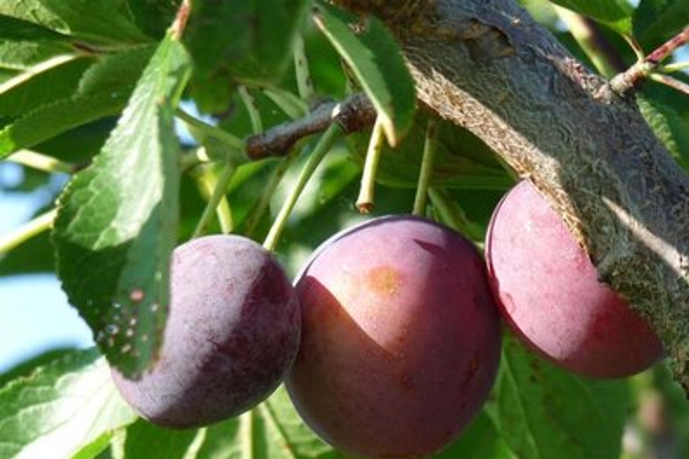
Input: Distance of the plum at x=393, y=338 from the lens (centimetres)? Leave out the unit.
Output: 46.8
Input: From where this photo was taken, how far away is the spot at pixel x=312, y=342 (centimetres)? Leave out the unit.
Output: 47.2
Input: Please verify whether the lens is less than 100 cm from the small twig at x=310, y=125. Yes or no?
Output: Yes.
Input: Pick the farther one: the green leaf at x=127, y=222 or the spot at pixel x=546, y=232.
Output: spot at pixel x=546, y=232
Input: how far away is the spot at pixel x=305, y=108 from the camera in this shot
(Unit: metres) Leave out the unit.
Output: 0.512
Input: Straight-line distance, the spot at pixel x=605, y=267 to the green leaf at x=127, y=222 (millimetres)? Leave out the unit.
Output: 93
